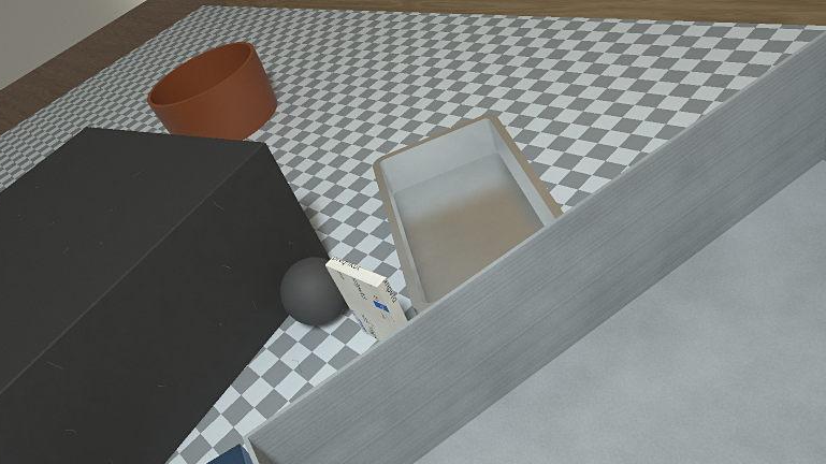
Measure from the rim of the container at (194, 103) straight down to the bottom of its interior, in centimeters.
5.6
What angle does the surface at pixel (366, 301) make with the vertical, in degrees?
0
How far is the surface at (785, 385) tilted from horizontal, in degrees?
0
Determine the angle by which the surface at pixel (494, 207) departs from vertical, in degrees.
90
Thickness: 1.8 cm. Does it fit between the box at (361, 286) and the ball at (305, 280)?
No.
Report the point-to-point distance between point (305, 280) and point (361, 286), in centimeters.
5.0
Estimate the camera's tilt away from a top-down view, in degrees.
52
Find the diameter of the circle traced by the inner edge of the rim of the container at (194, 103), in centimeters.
10.9
